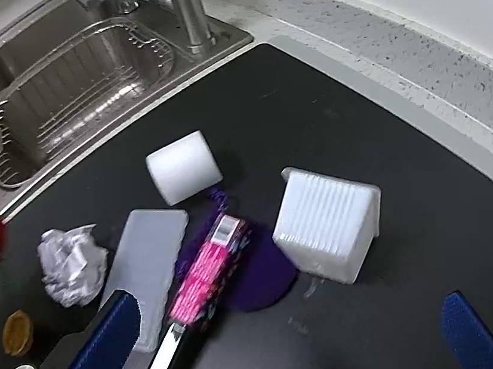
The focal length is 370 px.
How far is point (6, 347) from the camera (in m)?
0.203
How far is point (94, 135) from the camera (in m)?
0.348
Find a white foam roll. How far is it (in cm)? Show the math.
Position in the image: (184, 167)
Edge pixels: (170, 143), (195, 193)
Size in the image = √((195 - 170)² + (193 - 143)²) = 56 px
Actual size ≈ 4.2 cm
Depth = focal length × actual size / size in the image = 370 × 4.2 / 56 = 27.8 cm
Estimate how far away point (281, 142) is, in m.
0.308
